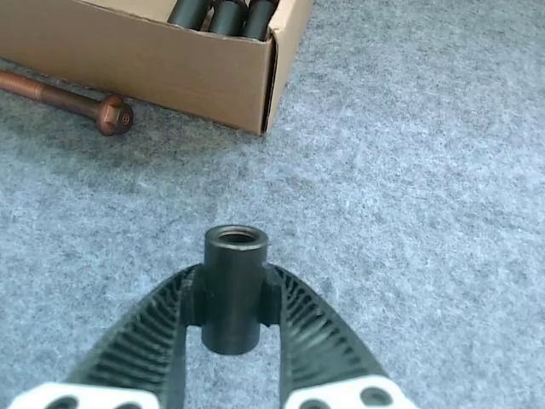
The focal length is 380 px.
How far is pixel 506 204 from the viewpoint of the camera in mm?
203

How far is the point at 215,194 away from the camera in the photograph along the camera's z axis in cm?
18.9

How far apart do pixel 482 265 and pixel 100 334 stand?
0.17 m

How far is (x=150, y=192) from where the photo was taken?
186 mm

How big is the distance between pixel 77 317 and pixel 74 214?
4.7cm

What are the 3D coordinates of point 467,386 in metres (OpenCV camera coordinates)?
(0.080, 0.077, 0.162)

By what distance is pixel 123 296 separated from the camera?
0.538 ft

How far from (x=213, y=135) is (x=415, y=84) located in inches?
4.96

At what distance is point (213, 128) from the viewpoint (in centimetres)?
20.5

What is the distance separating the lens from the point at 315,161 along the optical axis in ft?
0.67

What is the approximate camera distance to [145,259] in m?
0.17

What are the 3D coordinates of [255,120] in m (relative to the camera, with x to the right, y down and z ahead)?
(-0.011, -0.042, 0.194)

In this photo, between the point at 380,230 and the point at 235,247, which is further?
the point at 380,230

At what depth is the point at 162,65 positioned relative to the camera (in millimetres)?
171

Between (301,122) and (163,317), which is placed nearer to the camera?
(163,317)

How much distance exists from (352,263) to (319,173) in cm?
5.0

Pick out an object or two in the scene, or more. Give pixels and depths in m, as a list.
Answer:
- bolt (64, 100): 0.191 m
- box (170, 68): 0.171 m
- black sleeve (232, 290): 0.110 m
